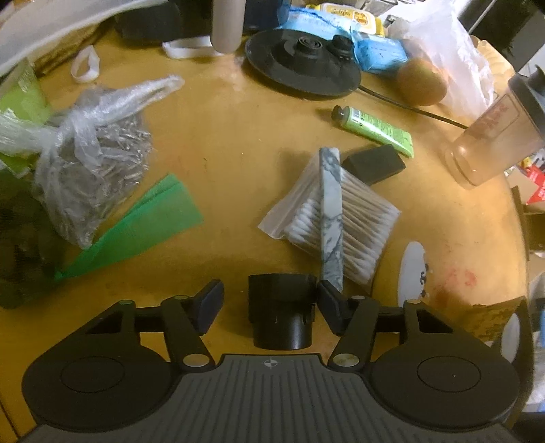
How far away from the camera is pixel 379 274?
151 mm

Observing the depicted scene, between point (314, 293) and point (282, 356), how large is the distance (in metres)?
0.069

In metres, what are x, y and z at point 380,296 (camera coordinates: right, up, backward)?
(0.084, -0.054, -0.144)

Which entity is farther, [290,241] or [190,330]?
[290,241]

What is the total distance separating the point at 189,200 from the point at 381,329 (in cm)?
14.6

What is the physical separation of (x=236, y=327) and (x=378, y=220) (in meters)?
0.137

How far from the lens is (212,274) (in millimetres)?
142

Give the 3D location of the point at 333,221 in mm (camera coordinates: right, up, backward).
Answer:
(41, 4, -140)

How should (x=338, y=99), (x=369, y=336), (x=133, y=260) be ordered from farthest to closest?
(x=338, y=99) > (x=133, y=260) > (x=369, y=336)

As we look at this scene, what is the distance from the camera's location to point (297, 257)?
0.507 feet

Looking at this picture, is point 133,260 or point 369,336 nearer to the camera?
point 369,336

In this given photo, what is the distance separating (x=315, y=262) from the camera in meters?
0.156

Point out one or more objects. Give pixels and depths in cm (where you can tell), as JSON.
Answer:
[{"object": "round wooden tabletop", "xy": [238, 136]}, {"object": "soft green tube", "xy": [377, 128]}, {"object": "matte black rectangular block", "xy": [374, 164]}, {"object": "flat marble-patterned strip", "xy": [330, 211], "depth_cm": 14.0}]

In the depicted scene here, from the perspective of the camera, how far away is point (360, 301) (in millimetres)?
89

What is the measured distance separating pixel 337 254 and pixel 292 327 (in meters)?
0.057

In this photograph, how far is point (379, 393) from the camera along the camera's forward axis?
3.8cm

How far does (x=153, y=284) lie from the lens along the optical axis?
132mm

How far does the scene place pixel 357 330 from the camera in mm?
69
